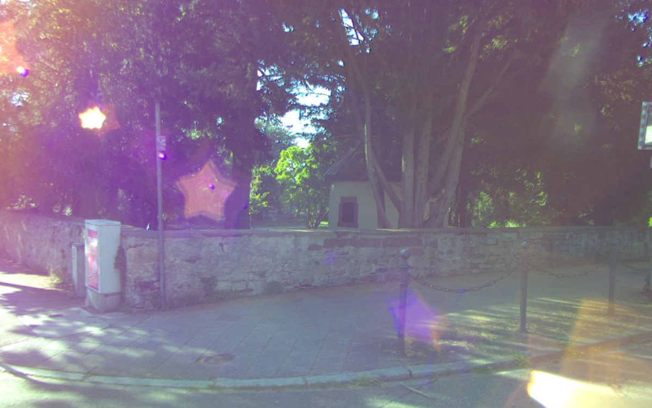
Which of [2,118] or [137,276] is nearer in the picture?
[137,276]

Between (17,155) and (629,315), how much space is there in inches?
514

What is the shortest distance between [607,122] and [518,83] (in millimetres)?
6846

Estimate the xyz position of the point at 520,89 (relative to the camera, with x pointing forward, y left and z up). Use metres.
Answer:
(12.84, -4.37, 2.49)

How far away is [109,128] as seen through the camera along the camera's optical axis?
45.0 ft

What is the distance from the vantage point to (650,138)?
30.2ft

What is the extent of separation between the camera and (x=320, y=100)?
13988 millimetres

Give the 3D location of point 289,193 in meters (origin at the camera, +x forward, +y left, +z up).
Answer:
(52.27, 3.66, 1.01)

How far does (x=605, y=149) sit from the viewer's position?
53.3 ft

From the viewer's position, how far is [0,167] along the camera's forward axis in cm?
1258

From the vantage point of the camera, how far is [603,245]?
14281 millimetres

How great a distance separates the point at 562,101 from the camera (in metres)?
14.9

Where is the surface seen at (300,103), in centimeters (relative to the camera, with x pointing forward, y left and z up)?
(1426, 70, 255)

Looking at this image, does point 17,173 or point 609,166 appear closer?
point 17,173

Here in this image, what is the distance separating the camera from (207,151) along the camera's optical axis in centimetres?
2237

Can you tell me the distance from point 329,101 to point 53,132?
24.1ft

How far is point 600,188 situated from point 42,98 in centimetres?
1830

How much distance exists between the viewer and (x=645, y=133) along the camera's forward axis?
909 cm

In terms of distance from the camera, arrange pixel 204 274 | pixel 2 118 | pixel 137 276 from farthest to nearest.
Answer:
pixel 2 118
pixel 204 274
pixel 137 276

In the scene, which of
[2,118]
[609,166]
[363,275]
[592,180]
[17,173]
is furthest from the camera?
[592,180]

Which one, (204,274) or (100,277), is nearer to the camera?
(100,277)

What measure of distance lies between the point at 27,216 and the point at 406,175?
9.46 meters

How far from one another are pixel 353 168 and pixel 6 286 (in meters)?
8.87
